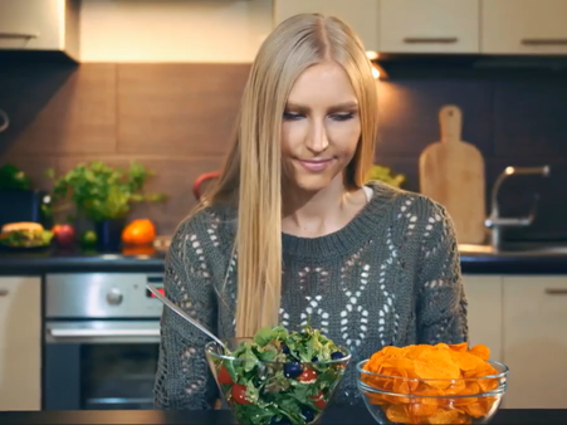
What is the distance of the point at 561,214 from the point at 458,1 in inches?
33.2

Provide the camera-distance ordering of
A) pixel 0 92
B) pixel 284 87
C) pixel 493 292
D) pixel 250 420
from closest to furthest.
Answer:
1. pixel 250 420
2. pixel 284 87
3. pixel 493 292
4. pixel 0 92

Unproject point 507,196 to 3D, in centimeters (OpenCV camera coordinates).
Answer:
(76, -5, 298)

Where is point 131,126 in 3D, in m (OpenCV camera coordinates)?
(-0.51, -0.29, 2.98)

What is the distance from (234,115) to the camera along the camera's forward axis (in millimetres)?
2972

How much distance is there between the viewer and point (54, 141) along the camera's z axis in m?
2.98

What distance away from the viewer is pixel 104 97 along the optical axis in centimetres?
297

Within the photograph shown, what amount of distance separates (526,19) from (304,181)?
5.30 ft

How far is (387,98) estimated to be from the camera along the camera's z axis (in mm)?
2965

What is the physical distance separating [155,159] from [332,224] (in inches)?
62.0

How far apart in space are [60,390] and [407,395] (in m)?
1.81

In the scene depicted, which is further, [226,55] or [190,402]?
[226,55]

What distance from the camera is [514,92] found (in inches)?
117

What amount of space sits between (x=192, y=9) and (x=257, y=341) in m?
2.22

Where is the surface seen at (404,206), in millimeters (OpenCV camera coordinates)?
(207, -10, 1511)

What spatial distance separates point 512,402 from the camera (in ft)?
8.10

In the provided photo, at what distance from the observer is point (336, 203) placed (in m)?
1.53

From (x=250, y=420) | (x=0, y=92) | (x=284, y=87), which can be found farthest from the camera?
(x=0, y=92)

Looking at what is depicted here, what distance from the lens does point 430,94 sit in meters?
2.97

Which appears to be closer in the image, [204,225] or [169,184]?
[204,225]

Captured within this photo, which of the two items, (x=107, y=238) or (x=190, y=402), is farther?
(x=107, y=238)

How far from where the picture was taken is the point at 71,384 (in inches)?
96.3

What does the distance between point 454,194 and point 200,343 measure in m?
1.63
